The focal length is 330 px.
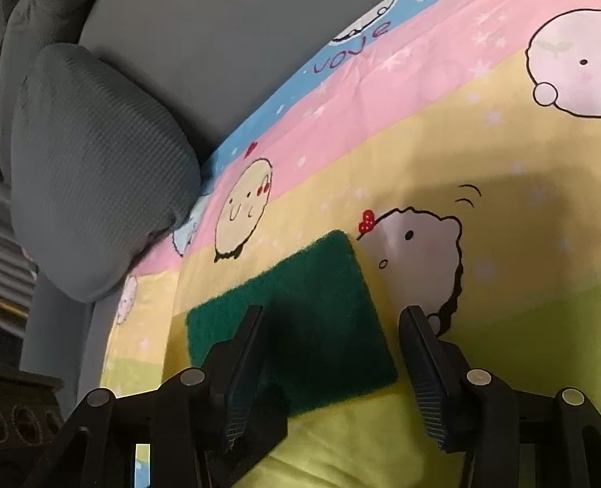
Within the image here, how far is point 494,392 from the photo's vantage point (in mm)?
64

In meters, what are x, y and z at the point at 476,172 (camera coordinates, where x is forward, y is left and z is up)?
(0.121, -0.072, 0.029)

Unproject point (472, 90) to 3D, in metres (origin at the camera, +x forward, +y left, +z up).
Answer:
(0.137, -0.084, 0.077)

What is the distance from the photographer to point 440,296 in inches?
4.54

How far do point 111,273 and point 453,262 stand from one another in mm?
525

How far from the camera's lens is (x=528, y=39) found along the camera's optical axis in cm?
11.5

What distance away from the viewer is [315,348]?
110 millimetres

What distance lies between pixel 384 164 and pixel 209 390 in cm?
14.0

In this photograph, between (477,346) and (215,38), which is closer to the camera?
(477,346)

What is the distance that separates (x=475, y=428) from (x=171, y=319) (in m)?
0.333

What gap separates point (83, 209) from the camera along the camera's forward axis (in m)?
0.391

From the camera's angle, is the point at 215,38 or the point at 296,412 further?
the point at 215,38

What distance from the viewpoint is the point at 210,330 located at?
0.451 ft

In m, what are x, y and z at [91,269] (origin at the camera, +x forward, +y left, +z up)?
(0.496, 0.364, -0.047)

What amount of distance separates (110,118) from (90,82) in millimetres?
64

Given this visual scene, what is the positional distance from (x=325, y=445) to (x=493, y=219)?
117 mm

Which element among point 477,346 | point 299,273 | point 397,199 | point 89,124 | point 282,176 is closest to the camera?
point 477,346

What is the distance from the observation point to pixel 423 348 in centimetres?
8.9

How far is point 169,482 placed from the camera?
0.046m

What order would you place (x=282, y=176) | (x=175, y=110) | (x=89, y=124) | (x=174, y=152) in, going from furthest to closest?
(x=175, y=110), (x=174, y=152), (x=89, y=124), (x=282, y=176)

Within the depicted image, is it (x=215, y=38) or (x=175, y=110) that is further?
(x=175, y=110)

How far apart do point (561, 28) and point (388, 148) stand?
0.119 m

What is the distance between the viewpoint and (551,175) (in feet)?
0.303
